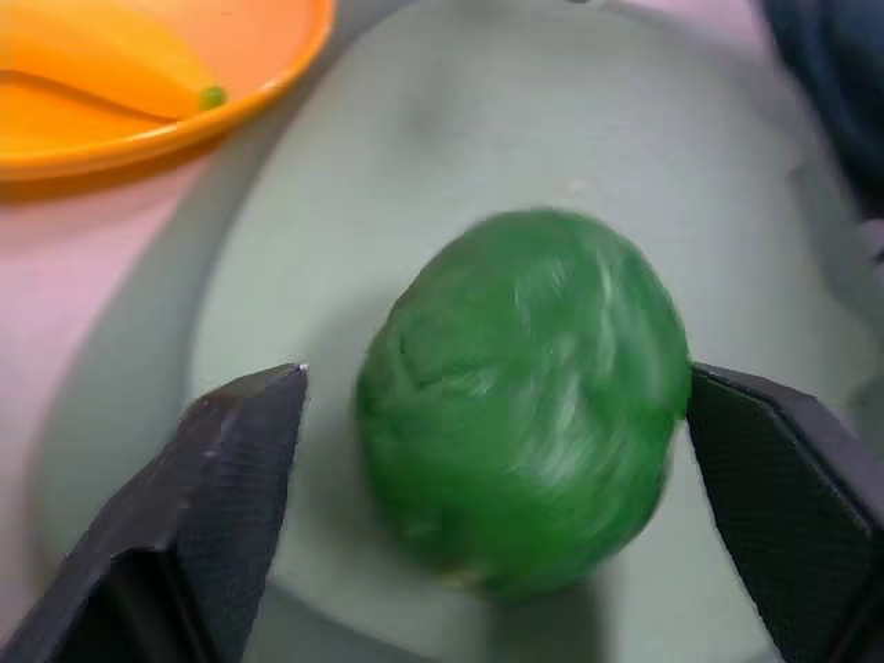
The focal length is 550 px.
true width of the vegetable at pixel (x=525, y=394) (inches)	2
